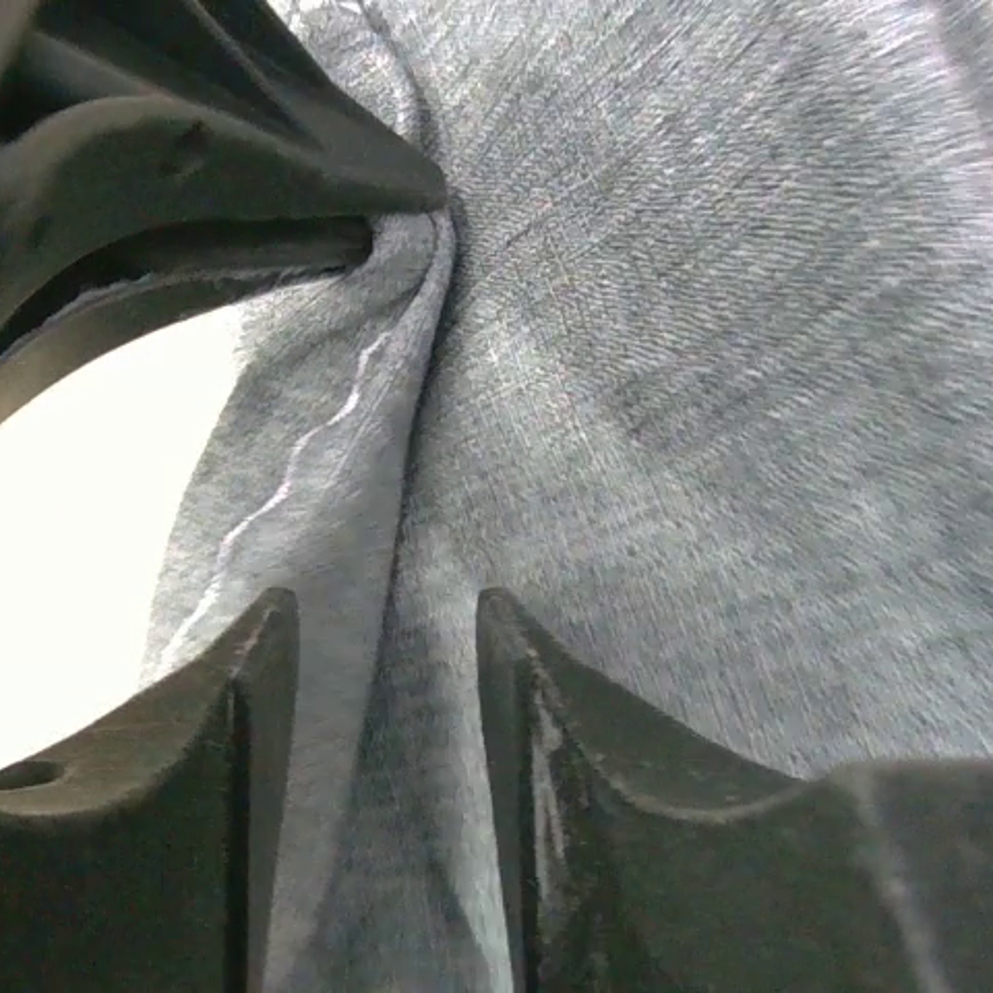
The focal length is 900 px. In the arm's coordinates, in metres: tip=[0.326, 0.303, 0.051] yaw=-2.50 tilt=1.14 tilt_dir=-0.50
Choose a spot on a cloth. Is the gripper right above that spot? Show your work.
Cloth: pixel (783, 387)
Spot straight below the gripper: (467, 601)
Gap right in the picture ≈ 0.058 m
Gap up in the picture ≈ 0.032 m
Picture right, in the arm's axes = (cos(yaw), sin(yaw)) = (cos(-2.50), sin(-2.50)) = (-0.801, -0.598)
Picture up, in the arm's axes = (-sin(yaw), cos(yaw)) = (0.598, -0.801)
Move = gap right × picture right + gap up × picture up = 0.058 × (-0.801, -0.598) + 0.032 × (0.598, -0.801) = (-0.027, -0.060) m
Target = tip + move = (0.326, 0.303) + (-0.027, -0.060) = (0.299, 0.243) m
Length of the move = √((-0.027)² + (-0.060)²) = 0.066 m
Lined up (within 0.02 m)? 0.066 ≥ 0.02, so no
